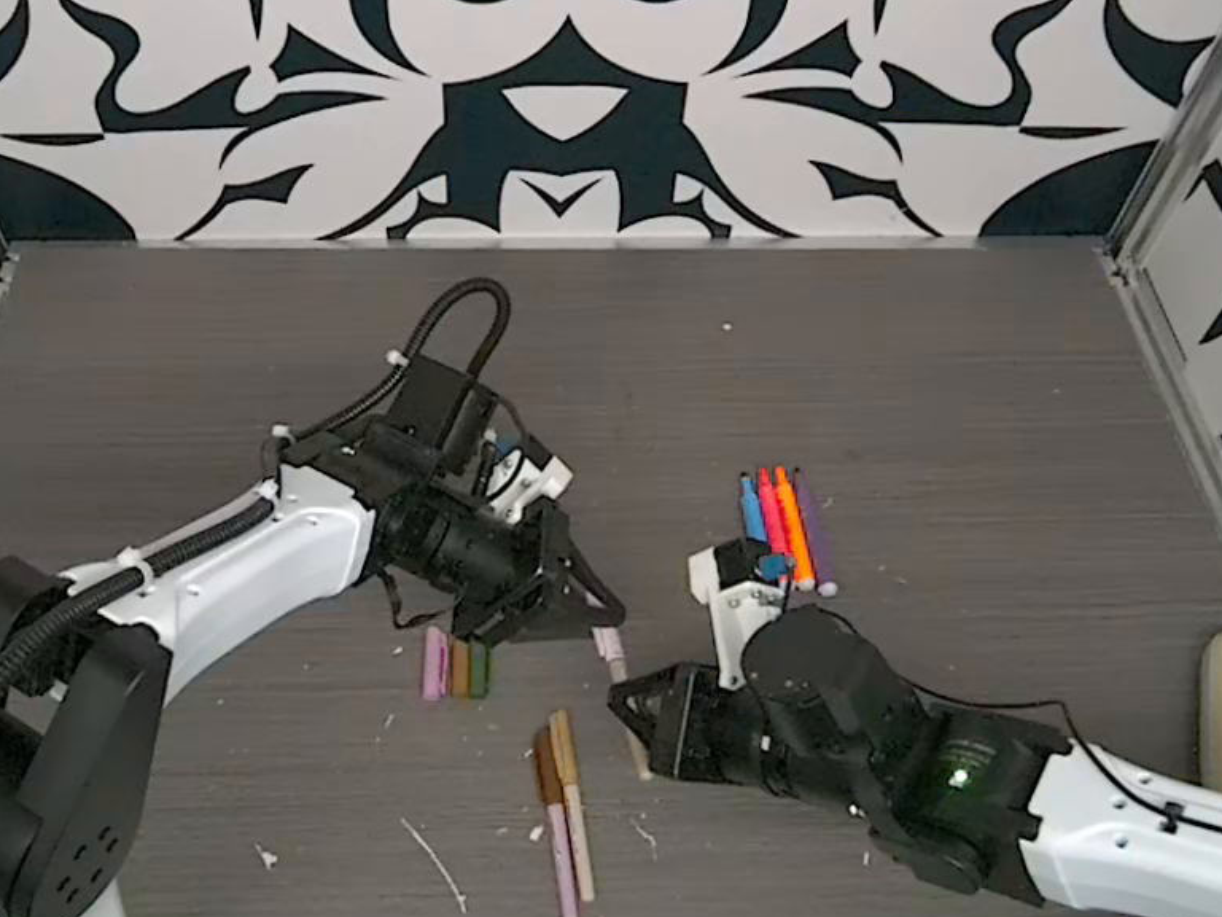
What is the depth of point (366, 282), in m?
1.24
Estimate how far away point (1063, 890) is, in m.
0.56
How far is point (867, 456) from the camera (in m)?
1.07
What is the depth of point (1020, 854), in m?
0.56
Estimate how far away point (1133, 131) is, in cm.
116.5
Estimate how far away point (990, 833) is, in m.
0.56
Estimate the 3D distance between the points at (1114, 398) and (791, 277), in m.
0.33
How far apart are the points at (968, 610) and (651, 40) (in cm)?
56.4
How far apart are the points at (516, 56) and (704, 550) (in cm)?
54.5
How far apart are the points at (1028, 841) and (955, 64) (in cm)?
78.1
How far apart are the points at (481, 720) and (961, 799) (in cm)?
41.4
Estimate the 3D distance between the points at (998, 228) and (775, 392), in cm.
34.7
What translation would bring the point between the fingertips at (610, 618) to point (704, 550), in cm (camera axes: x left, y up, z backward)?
-5.3, 5.9, 7.6
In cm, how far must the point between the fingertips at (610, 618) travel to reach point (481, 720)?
15.2
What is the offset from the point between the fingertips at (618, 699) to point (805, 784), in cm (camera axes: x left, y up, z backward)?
-8.9, -0.7, 14.3
